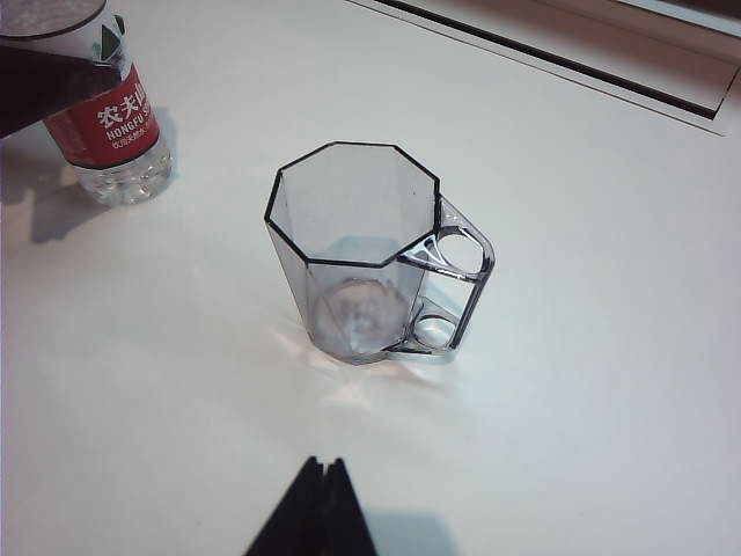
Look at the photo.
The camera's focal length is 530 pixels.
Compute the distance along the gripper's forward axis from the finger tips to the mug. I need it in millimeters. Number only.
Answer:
200
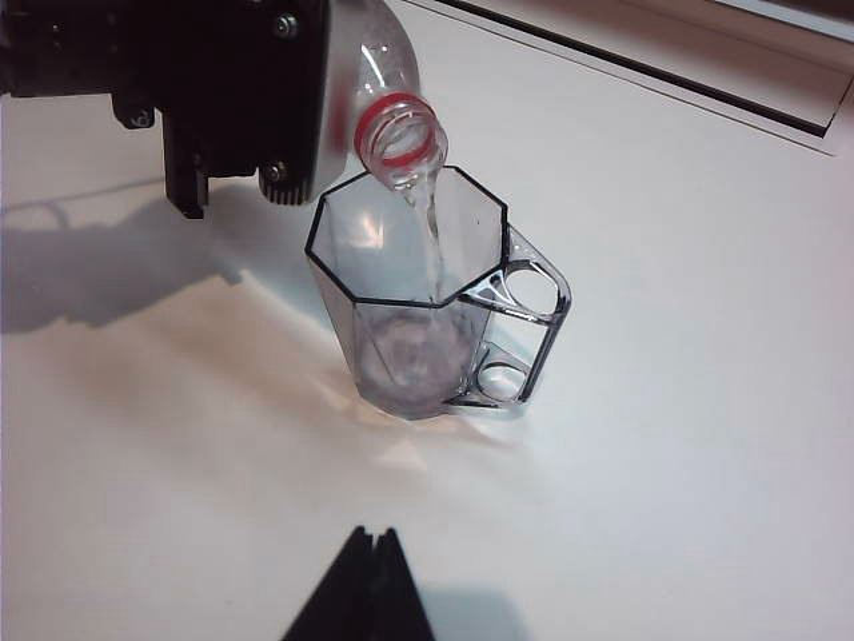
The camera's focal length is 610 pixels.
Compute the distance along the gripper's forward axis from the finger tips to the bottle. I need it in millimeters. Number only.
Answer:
154
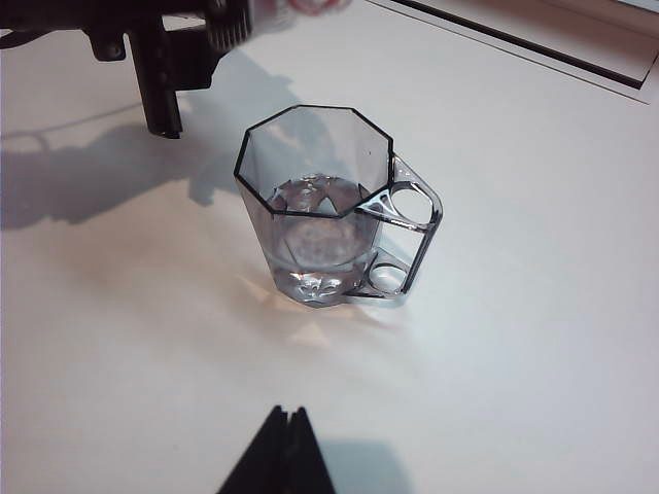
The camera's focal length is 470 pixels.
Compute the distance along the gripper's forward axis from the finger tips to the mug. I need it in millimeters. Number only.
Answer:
202
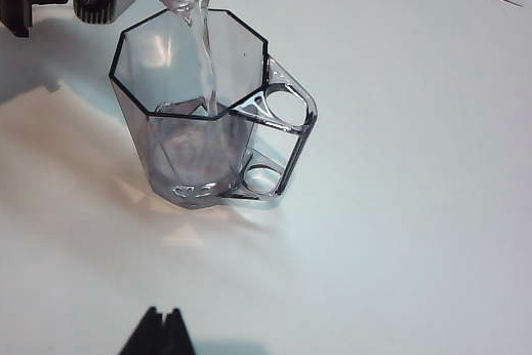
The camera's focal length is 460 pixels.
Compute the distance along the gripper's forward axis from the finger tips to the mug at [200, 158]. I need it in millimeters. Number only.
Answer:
145
